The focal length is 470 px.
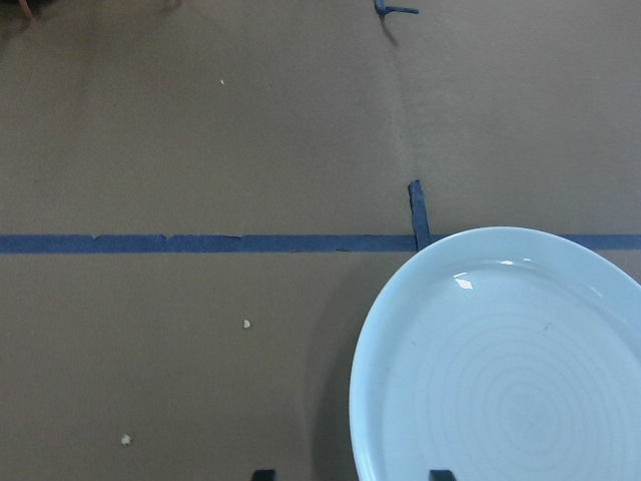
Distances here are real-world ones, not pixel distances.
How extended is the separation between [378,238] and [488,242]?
5.7 centimetres

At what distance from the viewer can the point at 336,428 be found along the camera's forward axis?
21.1 centimetres

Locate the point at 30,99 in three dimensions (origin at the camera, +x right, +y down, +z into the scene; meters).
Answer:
(-0.157, -0.078, 0.251)

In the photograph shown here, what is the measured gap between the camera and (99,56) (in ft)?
0.886

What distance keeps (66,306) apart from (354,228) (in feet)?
0.475

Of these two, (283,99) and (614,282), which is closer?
(614,282)

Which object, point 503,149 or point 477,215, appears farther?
point 503,149

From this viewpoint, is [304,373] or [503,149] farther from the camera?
[503,149]

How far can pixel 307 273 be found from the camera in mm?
239

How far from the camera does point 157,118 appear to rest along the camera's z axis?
260mm

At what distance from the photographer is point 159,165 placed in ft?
0.816

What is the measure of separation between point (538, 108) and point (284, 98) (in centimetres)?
17.5

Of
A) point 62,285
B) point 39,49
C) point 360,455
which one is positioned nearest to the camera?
point 360,455

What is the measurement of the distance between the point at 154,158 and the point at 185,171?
0.059 ft

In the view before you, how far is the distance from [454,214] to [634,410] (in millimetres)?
134

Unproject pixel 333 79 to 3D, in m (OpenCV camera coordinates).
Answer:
(0.008, -0.104, 0.295)

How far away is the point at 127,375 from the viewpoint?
20.4 centimetres

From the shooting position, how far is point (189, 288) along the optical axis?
225 mm

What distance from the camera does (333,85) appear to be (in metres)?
0.294

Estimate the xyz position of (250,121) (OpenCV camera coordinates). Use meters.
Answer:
(-0.041, -0.071, 0.271)

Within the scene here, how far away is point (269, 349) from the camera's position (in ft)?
0.720

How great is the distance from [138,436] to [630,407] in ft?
0.771

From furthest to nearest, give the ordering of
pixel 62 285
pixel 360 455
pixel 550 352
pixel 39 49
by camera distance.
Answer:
pixel 39 49 > pixel 550 352 > pixel 62 285 > pixel 360 455
